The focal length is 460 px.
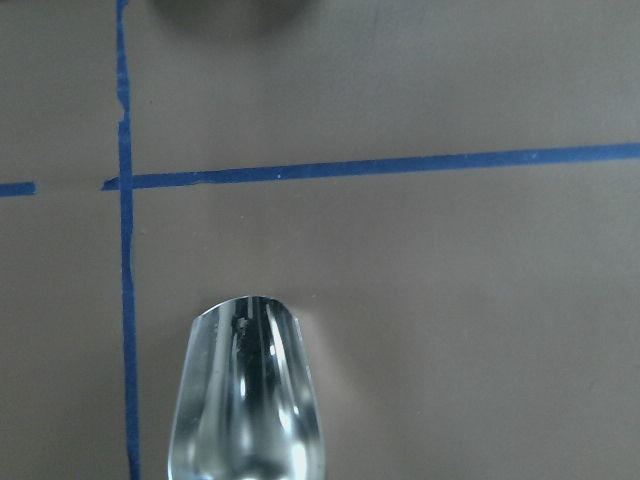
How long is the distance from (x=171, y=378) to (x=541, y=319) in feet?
0.806

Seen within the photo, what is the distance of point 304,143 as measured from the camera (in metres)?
0.304

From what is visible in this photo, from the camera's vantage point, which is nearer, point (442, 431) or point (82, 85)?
point (442, 431)

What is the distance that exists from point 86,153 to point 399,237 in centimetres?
22.3

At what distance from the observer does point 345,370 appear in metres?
0.302

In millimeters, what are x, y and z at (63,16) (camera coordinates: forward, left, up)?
(322, 180, 156)

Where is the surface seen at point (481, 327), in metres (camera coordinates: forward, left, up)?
(0.292, -0.101, -0.056)

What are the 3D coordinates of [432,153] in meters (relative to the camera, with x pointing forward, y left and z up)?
(0.294, -0.071, 0.054)

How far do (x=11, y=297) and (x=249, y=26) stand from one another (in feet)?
0.831

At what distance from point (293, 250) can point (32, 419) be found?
0.225 m

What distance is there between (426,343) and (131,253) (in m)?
0.207

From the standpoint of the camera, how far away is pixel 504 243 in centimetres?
29.0

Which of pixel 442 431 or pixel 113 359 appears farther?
pixel 113 359

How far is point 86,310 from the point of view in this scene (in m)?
0.323

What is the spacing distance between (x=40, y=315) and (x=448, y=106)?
314mm

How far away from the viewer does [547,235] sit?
287 millimetres

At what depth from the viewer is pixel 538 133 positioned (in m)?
0.287

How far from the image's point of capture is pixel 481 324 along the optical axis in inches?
11.51

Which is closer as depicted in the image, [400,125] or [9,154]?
[400,125]

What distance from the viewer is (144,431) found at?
319 millimetres

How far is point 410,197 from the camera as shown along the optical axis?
29.6 centimetres
